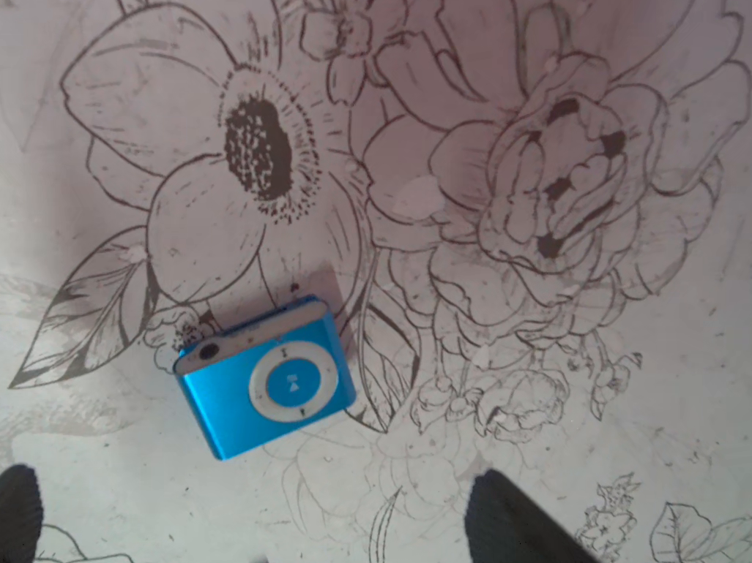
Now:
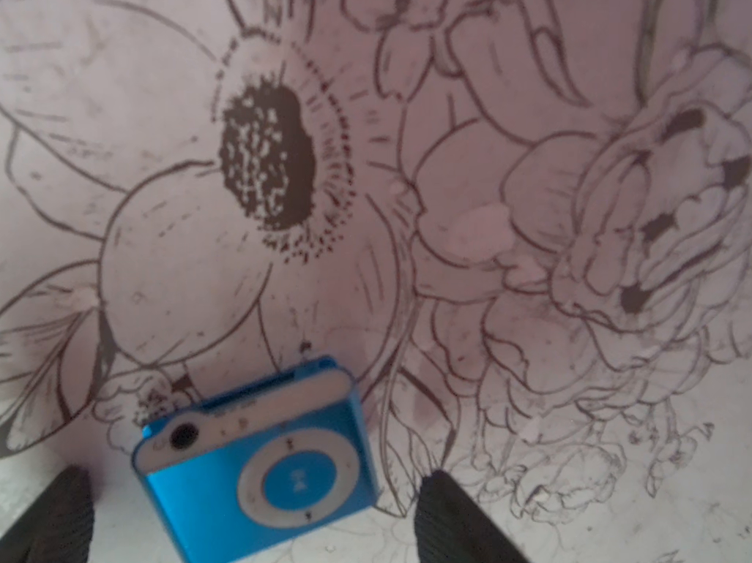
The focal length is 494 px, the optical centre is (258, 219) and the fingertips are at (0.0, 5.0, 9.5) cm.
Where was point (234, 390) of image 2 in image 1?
[244, 321]
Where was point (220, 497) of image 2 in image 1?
[236, 394]
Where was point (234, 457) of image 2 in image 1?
[245, 362]
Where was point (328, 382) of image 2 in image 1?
[311, 309]
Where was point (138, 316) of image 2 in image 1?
[174, 265]
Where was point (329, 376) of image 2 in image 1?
[312, 305]
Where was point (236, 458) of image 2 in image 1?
[246, 364]
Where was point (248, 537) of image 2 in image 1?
[259, 428]
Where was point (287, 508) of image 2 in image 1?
[286, 405]
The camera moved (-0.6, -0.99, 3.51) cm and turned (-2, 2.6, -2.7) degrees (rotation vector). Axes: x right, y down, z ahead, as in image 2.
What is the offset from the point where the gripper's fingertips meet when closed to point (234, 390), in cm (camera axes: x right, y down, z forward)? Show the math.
In image 1: (244, 321)
Lens distortion: small
With the camera's turn undone = (244, 321) rotated by (2, -2.6, 2.7) degrees = (217, 302)
Shift in y = 302 - 390 = -88 px
Pixels from centre = 302 - 219 = 83 px
Depth = (focal length * move down - pixels from centre * move ahead) / shift = (494 * (-0.99) - 83 * 3.51) / (-88) = (-489.06 - 291.33) / (-88) = -780.39 / (-88) = 8.9 cm
Right of the camera ~ -0.4 cm
Down from the camera ~ 2.9 cm
From the fingertips = (right, down, depth) - fingertips = (-0.4, 2.9, 8.9) - (0.0, 5.0, 9.5) = (-0.4, -2.1, -0.6) cm
If I closed now, would that point be between the fingertips? no
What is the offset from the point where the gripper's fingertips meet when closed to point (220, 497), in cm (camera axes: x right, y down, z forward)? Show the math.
In image 1: (236, 394)
Lens distortion: small
With the camera's turn undone = (236, 394) rotated by (2, -2.6, 2.7) degrees = (206, 374)
Shift in y = 374 - 497 = -123 px
Pixels from centre = 374 - 219 = 155 px
Depth = (focal length * move down - pixels from centre * move ahead) / shift = (494 * (-0.99) - 155 * 3.51) / (-123) = (-489.06 - 544.05) / (-123) = -1033.11 / (-123) = 8.4 cm
Right of the camera ~ -0.6 cm
Down from the camera ~ 4.4 cm
From the fingertips = (right, down, depth) - fingertips = (-0.6, 4.4, 8.4) - (0.0, 5.0, 9.5) = (-0.6, -0.6, -1.1) cm
If I closed now, would that point be between the fingertips? maybe
